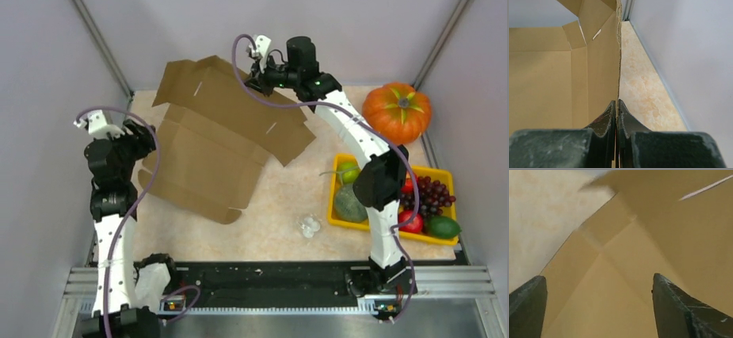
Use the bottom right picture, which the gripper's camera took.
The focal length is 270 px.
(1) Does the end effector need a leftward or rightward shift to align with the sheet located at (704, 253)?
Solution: right
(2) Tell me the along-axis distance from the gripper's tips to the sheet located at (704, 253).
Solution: 13.9 centimetres
